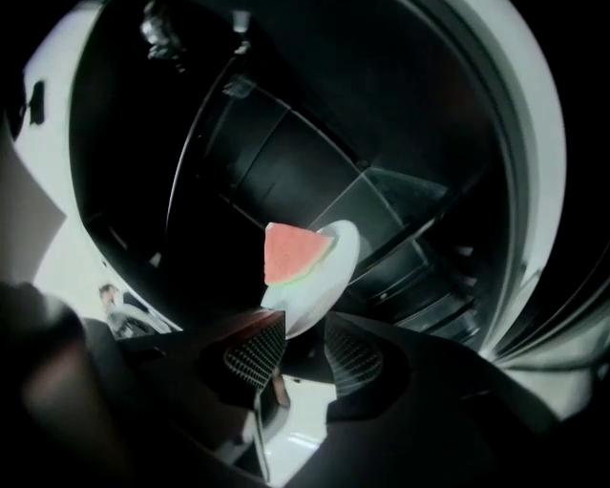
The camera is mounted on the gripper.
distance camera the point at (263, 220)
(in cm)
38.4 cm
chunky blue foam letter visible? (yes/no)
no
